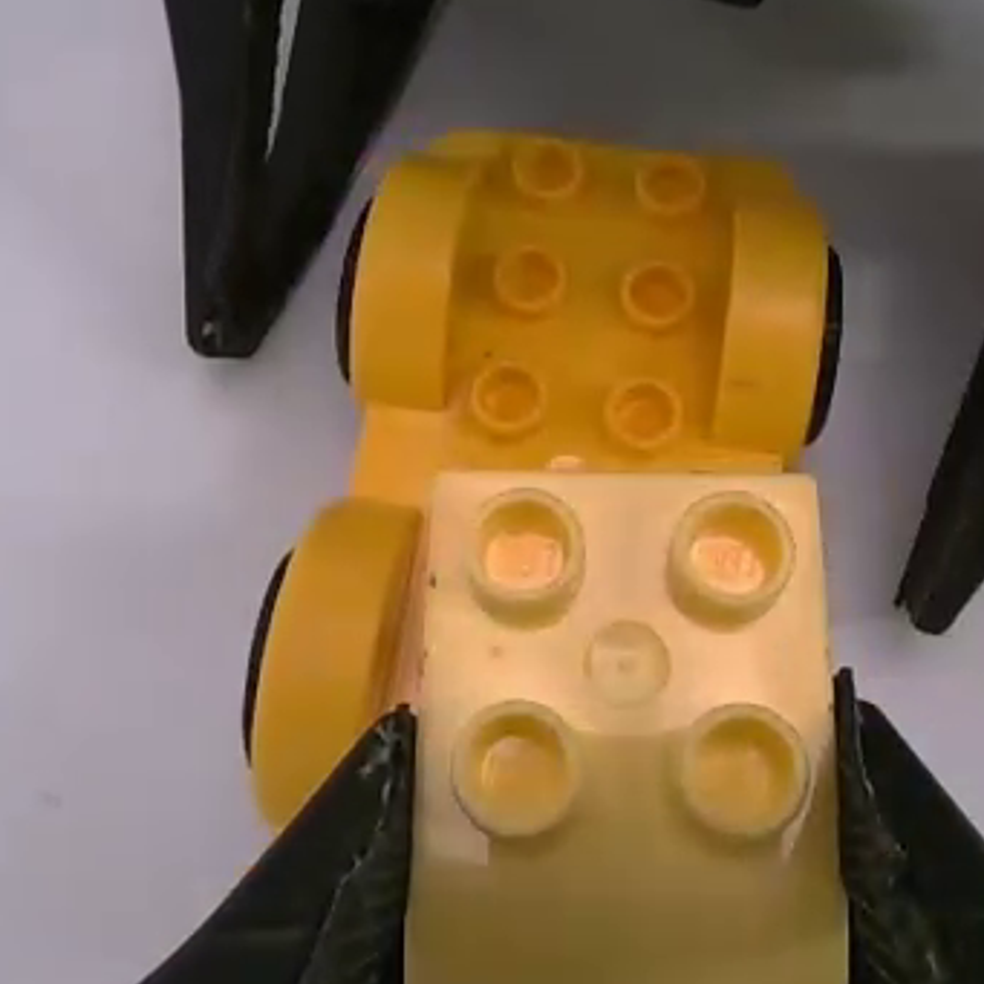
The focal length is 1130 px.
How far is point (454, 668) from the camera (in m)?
0.090
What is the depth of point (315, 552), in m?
0.119
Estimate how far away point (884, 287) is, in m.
0.169
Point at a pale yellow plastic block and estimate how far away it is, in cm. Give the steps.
Position in the image: (624, 884)
Endpoints: (419, 761), (832, 761)
Apparent span = 832 - 419 = 413 px
Physical span: about 3.2 cm
Depth = focal length * physical span / apparent span = 1130 * 3.2 / 413 = 8.8 cm
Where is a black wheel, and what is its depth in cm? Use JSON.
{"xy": [835, 269], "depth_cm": 13.9}
